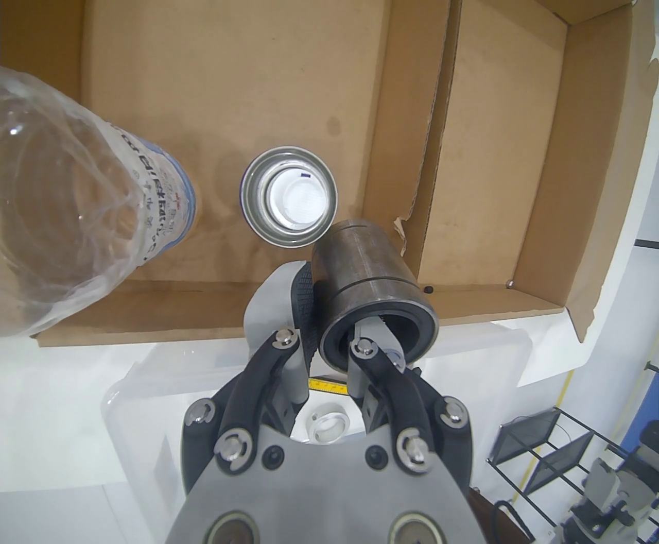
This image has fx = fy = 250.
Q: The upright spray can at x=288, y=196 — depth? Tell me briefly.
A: 9.2 centimetres or so.
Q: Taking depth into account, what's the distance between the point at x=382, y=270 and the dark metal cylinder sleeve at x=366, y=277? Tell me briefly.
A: 0.9 centimetres or so.
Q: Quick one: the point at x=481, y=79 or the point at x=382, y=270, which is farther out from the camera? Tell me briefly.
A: I think the point at x=481, y=79.
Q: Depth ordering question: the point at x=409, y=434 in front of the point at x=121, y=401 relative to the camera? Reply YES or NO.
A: YES
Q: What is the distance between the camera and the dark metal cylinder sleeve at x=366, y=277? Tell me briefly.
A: It's about 10.9 centimetres away.
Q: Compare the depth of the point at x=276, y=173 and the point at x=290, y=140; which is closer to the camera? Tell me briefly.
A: That's the point at x=276, y=173.
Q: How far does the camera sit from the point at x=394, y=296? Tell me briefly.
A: About 9.9 centimetres from the camera.
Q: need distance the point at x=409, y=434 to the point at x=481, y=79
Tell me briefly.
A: Approximately 30.3 centimetres.
